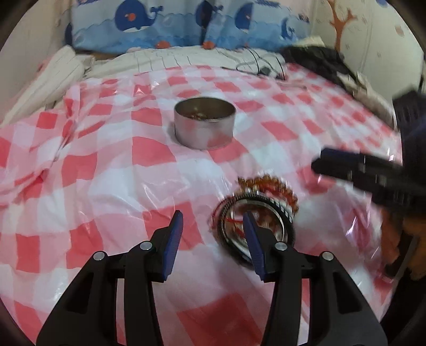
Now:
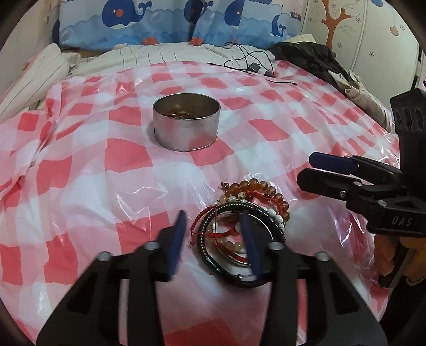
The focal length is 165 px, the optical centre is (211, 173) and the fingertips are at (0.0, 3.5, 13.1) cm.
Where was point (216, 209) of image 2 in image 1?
[234, 200]
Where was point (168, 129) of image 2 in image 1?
[188, 129]
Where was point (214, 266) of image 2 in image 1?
[233, 247]
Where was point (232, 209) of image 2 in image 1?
[247, 200]
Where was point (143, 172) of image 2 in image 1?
[167, 166]
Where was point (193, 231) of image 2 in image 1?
[214, 217]
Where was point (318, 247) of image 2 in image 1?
[324, 238]
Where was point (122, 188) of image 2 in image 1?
[149, 181]
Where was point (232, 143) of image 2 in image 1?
[246, 143]
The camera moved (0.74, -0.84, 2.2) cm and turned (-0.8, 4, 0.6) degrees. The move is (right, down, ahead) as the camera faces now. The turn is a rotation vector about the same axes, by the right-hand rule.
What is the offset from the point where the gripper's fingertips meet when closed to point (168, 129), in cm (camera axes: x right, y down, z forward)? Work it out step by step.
Match in image 1: (188, 129)
Lens distortion: small
Without the rotation = (188, 129) rotated by (0.8, -4, -0.6) degrees = (176, 126)
Parallax in x = 176 − 168 = 8 px, too small to triangulate
Depth ≈ 19.9 cm
Right of the camera ≈ -5.6 cm
Down from the camera ≈ -5.6 cm
From the fingertips = (right, down, depth) − fingertips = (-5.6, -5.6, 19.9) − (0.0, 3.5, 13.1) = (-5.6, -9.1, 6.8) cm
Between the fingers? no
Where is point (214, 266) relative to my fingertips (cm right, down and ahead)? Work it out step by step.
Match in image 1: (233, 247)
Lens distortion: too large to triangulate
Depth ≈ 11.1 cm
Right of the camera ≈ 0.2 cm
Down from the camera ≈ 7.1 cm
From the fingertips = (right, down, depth) − fingertips = (0.2, 7.1, 11.1) − (0.0, 3.5, 13.1) = (0.2, 3.6, -2.0) cm
Between the fingers? no
